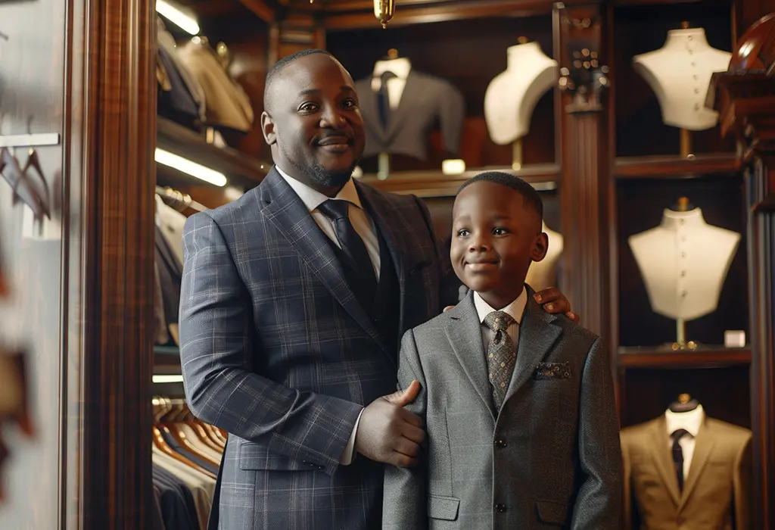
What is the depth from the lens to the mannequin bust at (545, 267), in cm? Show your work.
Edge pixels: (555, 231), (537, 291)
True span across the line of sight ≈ 24.6 cm
Apparent span = √((555 - 537)² + (291 - 231)²) = 63 px
Focal length ≈ 1000 px
Depth = focal length · true span / apparent span = 1000 · 24.6 / 63 = 390.5 cm
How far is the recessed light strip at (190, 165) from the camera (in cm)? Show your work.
Edge pixels: (155, 153), (226, 183)
True span across the line of sight ≈ 26.2 cm
Apparent span = √((226 - 155)² + (183 - 153)²) = 77 px
Depth = focal length · true span / apparent span = 1000 · 26.2 / 77 = 340.3 cm
